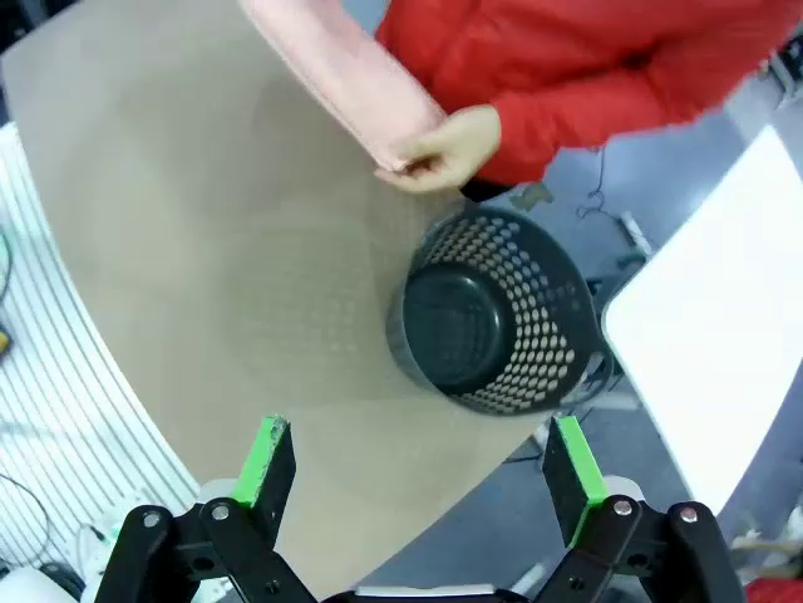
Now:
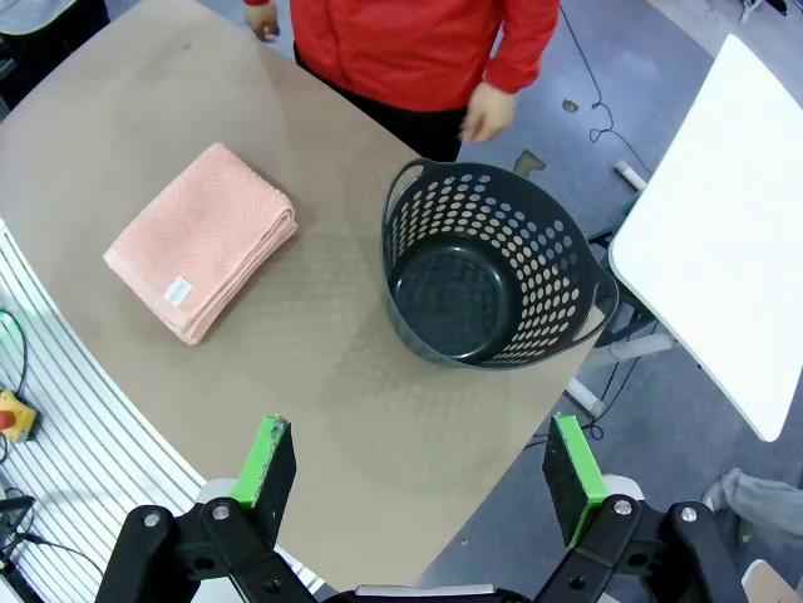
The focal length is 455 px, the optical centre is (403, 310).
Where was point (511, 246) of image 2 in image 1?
[517, 291]
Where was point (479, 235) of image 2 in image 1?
[490, 272]
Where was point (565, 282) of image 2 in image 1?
[562, 341]
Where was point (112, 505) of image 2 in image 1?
[68, 448]
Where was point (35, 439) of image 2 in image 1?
[2, 365]
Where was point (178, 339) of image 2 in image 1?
[175, 307]
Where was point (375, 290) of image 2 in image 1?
[376, 299]
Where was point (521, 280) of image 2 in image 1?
[518, 325]
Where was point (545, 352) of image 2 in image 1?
[531, 406]
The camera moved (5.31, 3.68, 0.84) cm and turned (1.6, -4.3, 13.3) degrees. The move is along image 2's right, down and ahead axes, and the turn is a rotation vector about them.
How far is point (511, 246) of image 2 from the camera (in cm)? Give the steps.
Match in image 1: (517, 291)
Lens distortion: small
Without the rotation = (517, 291) rotated by (-1.6, 4.3, -13.3) degrees = (547, 273)
Parallax in x = 547 − 511 = 36 px
Pixels from centre = 547 − 403 = 144 px
Depth = (focal length × move right − pixels from centre × move ahead) ÷ parallax = (455 × 5.31 − 144 × 0.84) ÷ 36 = (2416.05 − 120.96) ÷ 36 = 2295.09 ÷ 36 = 63.8 cm
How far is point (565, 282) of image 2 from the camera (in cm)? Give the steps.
Match in image 1: (562, 341)
Lens distortion: small
Without the rotation = (562, 341) rotated by (-1.6, 4.3, -13.3) degrees = (606, 312)
Parallax in x = 606 − 565 = 41 px
Pixels from centre = 606 − 403 = 203 px
Depth = (focal length × move right − pixels from centre × move ahead) ÷ parallax = (455 × 5.31 − 203 × 0.84) ÷ 41 = (2416.05 − 170.52) ÷ 41 = 2245.53 ÷ 41 = 54.8 cm
